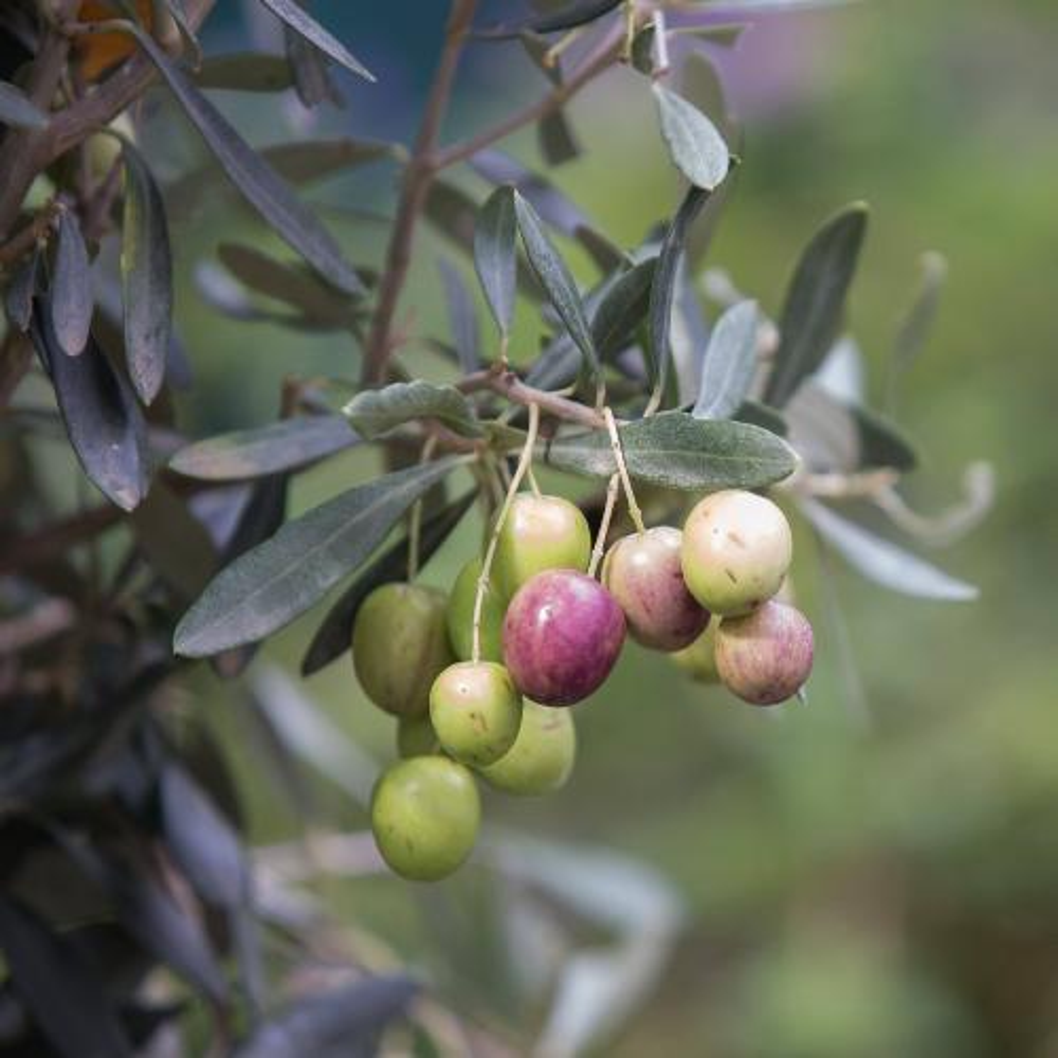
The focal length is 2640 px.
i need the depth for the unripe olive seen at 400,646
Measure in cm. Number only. 41.5
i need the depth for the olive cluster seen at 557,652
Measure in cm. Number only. 36.9
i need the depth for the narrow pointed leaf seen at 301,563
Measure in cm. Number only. 40.8
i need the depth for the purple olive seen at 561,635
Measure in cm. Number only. 36.9
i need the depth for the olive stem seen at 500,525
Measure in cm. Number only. 39.3
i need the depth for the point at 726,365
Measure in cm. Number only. 43.8
